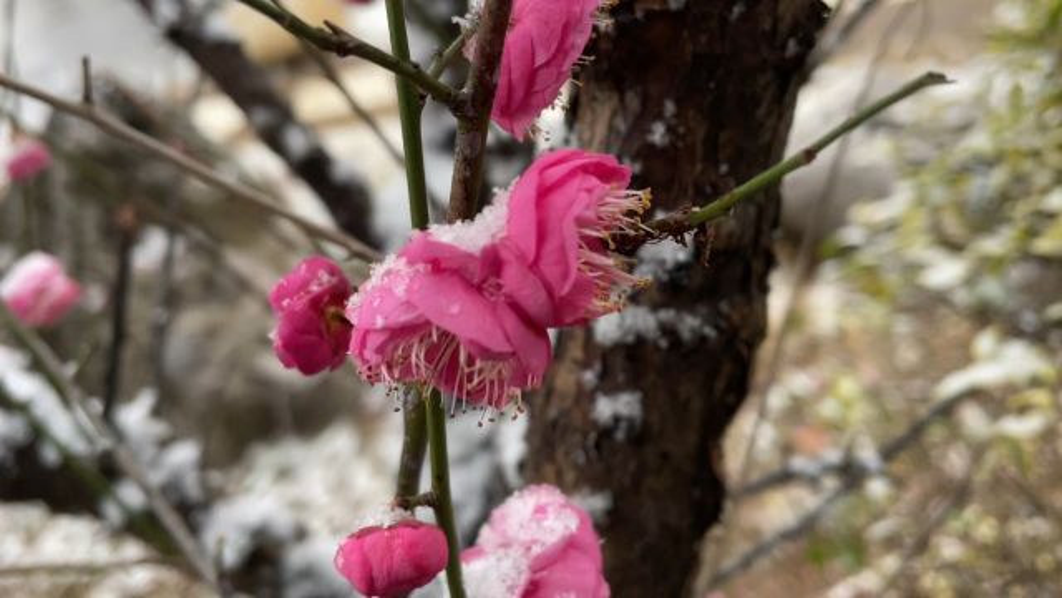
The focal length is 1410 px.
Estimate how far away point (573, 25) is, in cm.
17.5
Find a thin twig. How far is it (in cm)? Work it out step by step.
Location: (772, 173)
Opposite edges: (619, 249), (945, 77)
Span in the image = sqrt((945 - 619)^2 + (249 - 77)^2) = 369 px
Real span ≈ 4.6 cm
Depth = focal length * real span / span in the image = 1410 * 4.6 / 369 = 17.6 cm
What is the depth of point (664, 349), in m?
0.25
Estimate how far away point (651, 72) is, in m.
0.24
